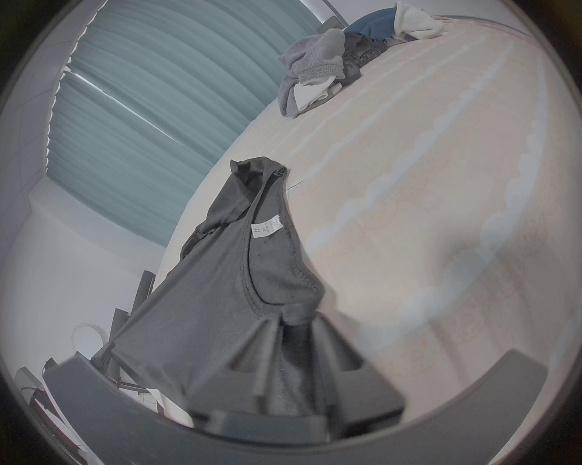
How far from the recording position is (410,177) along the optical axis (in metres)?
0.085

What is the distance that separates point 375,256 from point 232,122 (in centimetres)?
162.0

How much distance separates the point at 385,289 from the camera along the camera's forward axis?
0.235ft

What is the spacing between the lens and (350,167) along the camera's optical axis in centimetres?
12.6

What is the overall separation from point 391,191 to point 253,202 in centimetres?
16.3

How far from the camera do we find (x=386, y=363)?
0.177 ft

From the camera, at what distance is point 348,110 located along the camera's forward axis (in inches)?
6.81

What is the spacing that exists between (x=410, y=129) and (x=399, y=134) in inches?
0.46

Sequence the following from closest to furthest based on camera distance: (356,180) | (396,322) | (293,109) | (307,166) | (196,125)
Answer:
(396,322), (356,180), (307,166), (293,109), (196,125)

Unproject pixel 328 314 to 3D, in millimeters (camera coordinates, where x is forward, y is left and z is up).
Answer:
(91, -24, -51)

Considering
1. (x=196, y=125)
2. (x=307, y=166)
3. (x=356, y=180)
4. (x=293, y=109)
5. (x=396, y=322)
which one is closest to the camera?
(x=396, y=322)

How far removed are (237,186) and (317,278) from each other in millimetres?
171

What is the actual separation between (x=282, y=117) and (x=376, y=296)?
0.475 meters

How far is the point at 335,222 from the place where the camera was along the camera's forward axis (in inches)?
4.44

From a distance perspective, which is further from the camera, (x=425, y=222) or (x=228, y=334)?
(x=228, y=334)

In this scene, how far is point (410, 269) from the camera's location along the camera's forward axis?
0.067 m

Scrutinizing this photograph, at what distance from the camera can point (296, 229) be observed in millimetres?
139

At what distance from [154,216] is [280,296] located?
238.3cm

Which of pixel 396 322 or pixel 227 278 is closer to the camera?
pixel 396 322

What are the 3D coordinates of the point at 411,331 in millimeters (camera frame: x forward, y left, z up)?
(54, -57, -46)

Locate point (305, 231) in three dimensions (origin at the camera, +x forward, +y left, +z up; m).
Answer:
(0.129, -0.013, 0.001)

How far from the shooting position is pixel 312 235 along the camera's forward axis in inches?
4.82

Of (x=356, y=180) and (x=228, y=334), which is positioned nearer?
(x=356, y=180)
